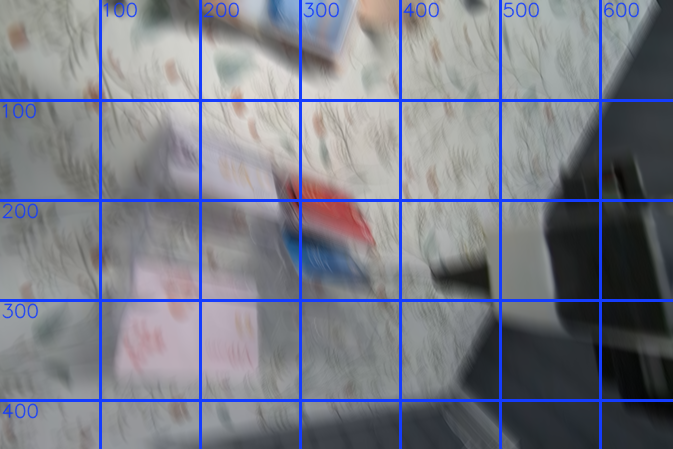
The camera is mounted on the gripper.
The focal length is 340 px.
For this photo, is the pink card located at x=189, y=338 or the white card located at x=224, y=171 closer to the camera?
The closer one is the pink card.

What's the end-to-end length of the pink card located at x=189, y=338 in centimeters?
8.5 cm or so.

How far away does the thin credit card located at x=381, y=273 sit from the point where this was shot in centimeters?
Around 41.0 cm.

